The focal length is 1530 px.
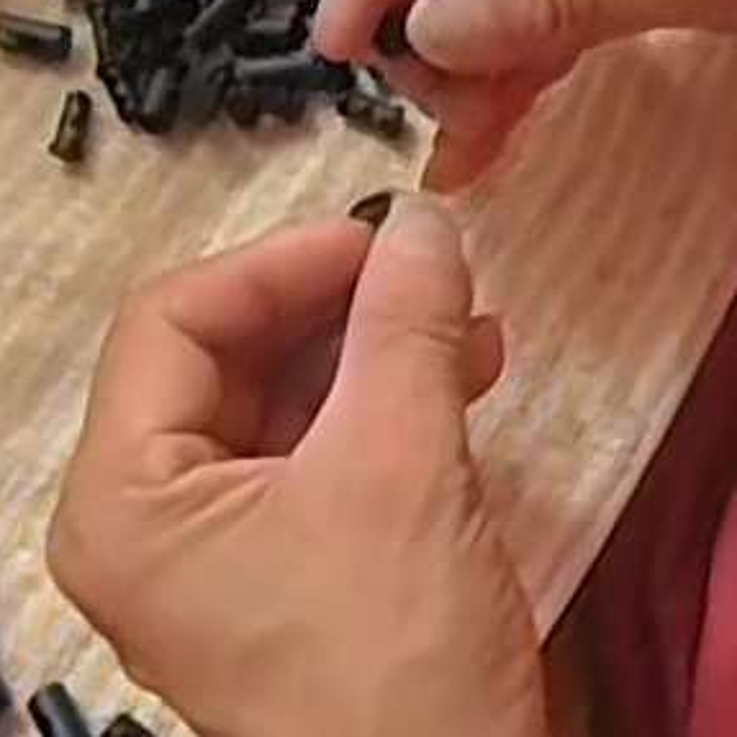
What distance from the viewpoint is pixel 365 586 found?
0.814 ft

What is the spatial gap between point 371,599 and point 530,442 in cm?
10.3

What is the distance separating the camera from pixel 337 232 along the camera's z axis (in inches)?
11.31

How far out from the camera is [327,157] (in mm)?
365

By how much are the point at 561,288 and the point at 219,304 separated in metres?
0.106

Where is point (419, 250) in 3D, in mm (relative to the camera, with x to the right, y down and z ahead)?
(10, -22, 283)

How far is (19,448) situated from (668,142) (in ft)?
0.549

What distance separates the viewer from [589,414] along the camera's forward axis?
344mm

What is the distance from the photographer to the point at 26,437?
352 mm

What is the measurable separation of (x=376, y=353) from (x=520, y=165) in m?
0.109

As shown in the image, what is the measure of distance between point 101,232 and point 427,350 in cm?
12.3

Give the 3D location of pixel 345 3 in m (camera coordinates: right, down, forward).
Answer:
(-0.005, -0.072, 0.295)

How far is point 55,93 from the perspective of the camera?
1.229ft

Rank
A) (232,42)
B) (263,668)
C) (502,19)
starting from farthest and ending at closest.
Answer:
1. (232,42)
2. (502,19)
3. (263,668)

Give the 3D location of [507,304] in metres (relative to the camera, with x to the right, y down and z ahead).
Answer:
(0.032, -0.015, 0.355)

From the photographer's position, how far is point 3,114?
37.5 centimetres

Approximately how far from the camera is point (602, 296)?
0.356 metres

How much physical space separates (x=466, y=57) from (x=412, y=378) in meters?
0.072

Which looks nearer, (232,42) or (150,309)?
(150,309)

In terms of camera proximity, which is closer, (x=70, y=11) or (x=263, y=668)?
(x=263, y=668)

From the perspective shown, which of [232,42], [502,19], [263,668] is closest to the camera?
[263,668]

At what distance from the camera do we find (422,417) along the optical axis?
262 millimetres
